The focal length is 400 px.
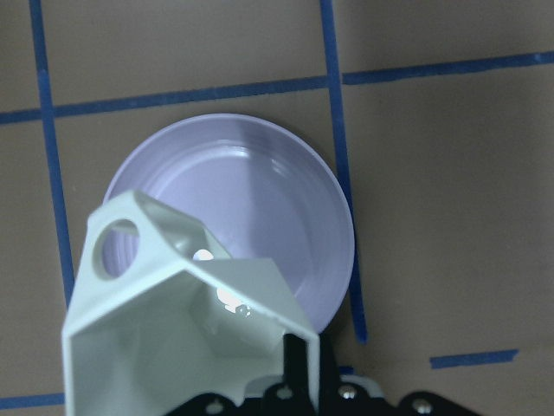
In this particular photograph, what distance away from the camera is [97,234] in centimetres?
14.9

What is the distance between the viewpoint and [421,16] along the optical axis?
318 millimetres

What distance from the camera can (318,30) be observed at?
320mm

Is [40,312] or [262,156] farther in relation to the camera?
[40,312]

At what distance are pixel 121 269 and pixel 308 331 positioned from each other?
0.665ft

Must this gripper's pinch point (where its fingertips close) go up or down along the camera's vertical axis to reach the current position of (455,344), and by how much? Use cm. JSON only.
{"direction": "down", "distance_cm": 5.5}

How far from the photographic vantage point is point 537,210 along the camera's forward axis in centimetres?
32.6

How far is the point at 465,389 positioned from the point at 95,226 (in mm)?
324

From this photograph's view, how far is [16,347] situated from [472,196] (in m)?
0.402

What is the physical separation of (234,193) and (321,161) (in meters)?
0.076

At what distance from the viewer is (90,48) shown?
32.3 cm

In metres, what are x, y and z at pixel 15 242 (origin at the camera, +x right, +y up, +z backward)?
(-0.223, -0.029, -0.335)

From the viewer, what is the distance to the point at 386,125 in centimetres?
32.3

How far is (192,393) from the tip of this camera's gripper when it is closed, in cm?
5.3

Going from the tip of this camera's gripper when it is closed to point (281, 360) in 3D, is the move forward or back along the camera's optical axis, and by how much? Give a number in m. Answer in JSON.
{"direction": "forward", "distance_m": 0.025}

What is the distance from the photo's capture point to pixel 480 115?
0.322m

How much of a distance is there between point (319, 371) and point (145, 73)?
0.281m

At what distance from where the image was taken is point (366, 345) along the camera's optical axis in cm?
33.3

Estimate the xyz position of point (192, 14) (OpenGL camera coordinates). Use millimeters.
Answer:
(-71, 155, -320)

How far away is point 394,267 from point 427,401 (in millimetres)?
232

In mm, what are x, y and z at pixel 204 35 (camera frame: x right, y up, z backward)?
(-61, 138, -321)

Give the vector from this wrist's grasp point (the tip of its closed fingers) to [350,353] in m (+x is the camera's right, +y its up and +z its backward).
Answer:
(0.046, -0.063, -0.174)

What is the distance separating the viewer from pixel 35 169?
331 millimetres
